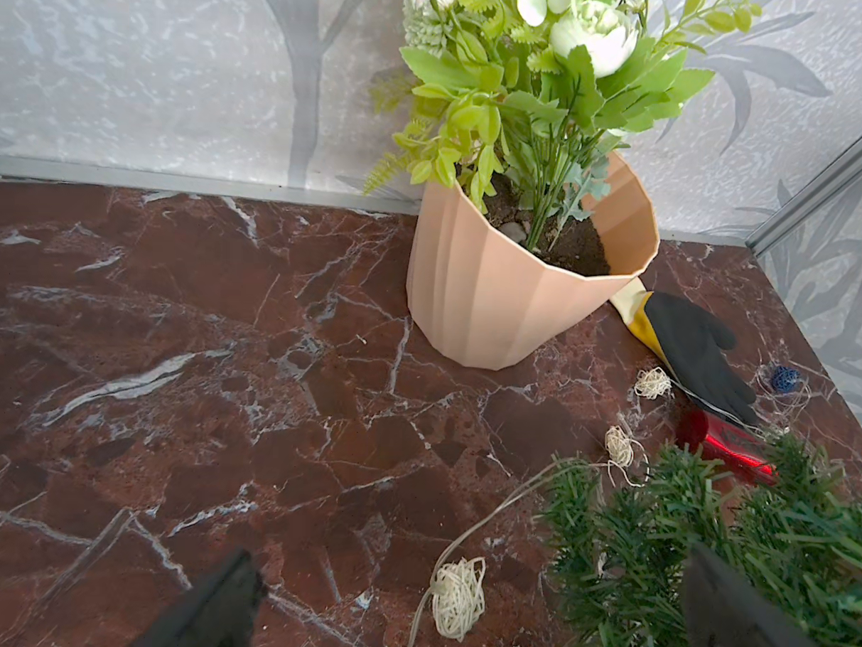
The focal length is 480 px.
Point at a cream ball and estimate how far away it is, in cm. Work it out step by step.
Pixel: (456, 599)
Opposite edges: (431, 598), (484, 598)
Size in pixels = 484 − 431 = 53 px
Physical size ≈ 4.1 cm
Depth = focal length × physical size ÷ size in pixels = 480 × 4.1 ÷ 53 = 37.1 cm
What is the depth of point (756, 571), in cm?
18.0
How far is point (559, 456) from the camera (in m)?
0.47
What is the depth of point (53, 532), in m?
0.30
